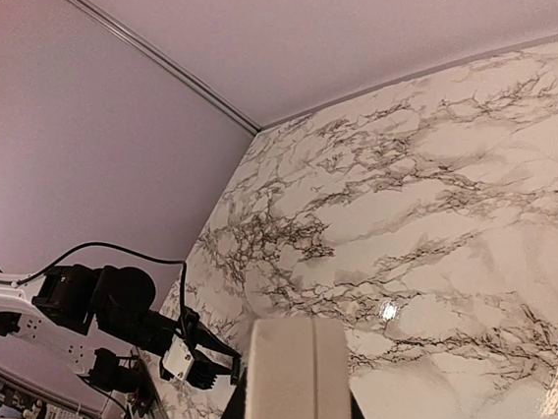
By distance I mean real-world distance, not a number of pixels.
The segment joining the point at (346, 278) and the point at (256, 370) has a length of 34.9 centimetres.
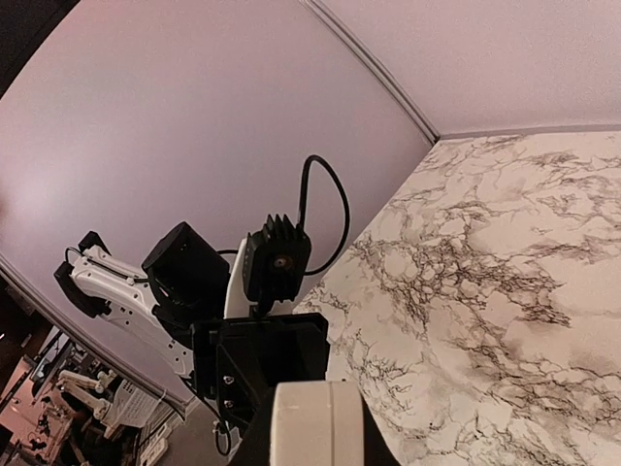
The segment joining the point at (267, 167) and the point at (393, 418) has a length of 59.2 centimetres.
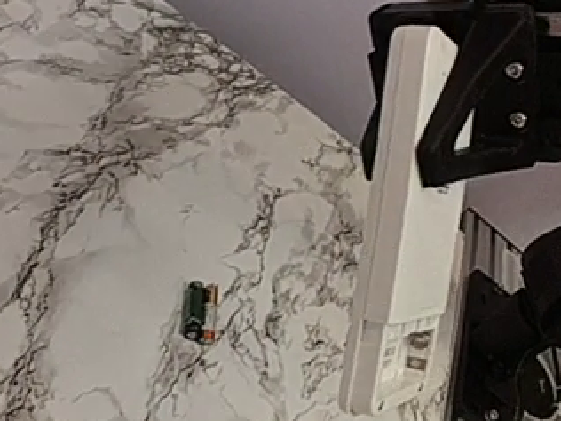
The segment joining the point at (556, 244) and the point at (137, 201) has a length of 34.3 centimetres.
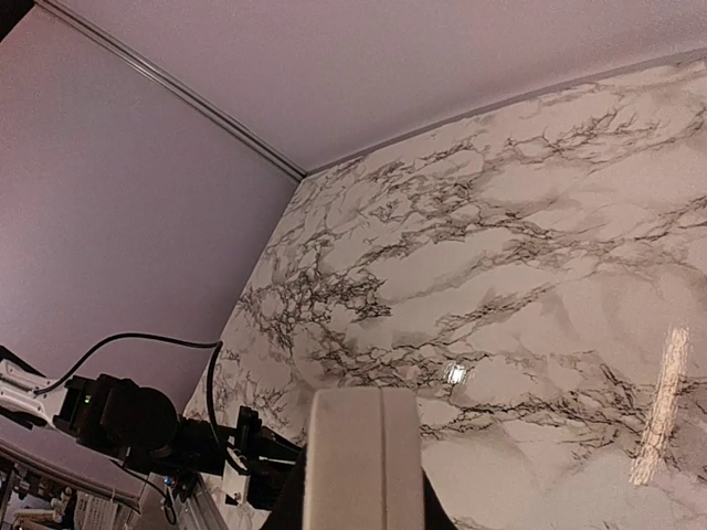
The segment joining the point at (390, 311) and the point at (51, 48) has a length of 105.3 centimetres.
